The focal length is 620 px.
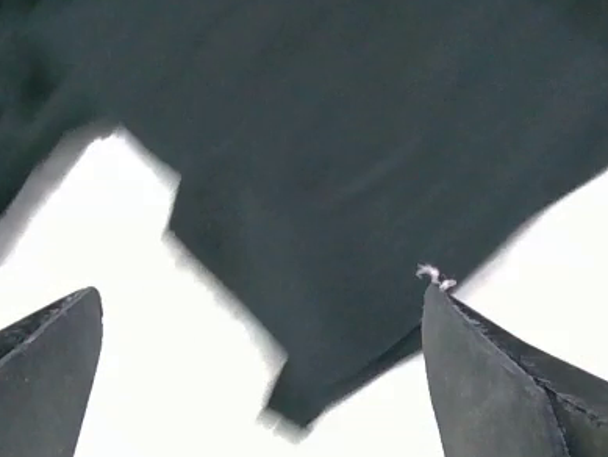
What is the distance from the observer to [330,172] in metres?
0.28

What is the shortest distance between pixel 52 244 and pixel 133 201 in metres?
0.05

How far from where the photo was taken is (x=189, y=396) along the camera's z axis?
0.998ft

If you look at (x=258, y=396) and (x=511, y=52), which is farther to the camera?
(x=258, y=396)

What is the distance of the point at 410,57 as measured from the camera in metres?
0.28

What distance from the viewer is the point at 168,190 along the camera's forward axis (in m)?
0.29

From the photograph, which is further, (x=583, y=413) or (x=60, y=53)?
(x=60, y=53)

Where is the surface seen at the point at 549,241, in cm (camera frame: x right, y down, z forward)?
(11.0, 0.6, 28.0)

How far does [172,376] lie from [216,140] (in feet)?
0.39

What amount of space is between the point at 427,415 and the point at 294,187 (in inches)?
4.93

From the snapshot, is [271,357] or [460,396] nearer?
[460,396]

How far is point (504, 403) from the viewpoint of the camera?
0.10 metres

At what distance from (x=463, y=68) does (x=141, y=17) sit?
15.0cm

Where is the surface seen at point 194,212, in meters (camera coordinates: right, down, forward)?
(-0.053, -0.008, 0.293)

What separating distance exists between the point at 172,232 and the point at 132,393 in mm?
85

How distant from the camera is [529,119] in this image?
275 millimetres

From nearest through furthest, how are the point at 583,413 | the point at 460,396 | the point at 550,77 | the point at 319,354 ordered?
the point at 583,413 < the point at 460,396 < the point at 550,77 < the point at 319,354

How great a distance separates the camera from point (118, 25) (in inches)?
11.24

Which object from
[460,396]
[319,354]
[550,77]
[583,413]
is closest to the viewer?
[583,413]

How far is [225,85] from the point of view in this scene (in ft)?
0.93

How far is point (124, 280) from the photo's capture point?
301 millimetres

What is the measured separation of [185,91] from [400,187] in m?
0.11

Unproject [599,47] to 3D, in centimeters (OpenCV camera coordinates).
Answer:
(12.8, -7.8, 26.9)
